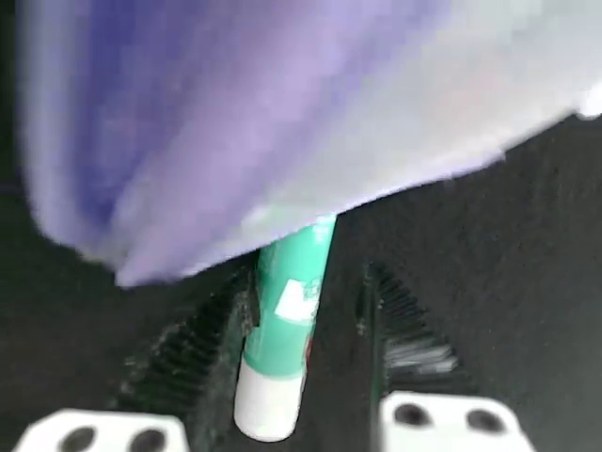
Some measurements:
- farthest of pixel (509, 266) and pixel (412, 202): Pixel (509, 266).
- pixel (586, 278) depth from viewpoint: 8.5 inches.
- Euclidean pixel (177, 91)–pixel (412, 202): 3.6 inches.
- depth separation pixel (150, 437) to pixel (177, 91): 1.5 inches.
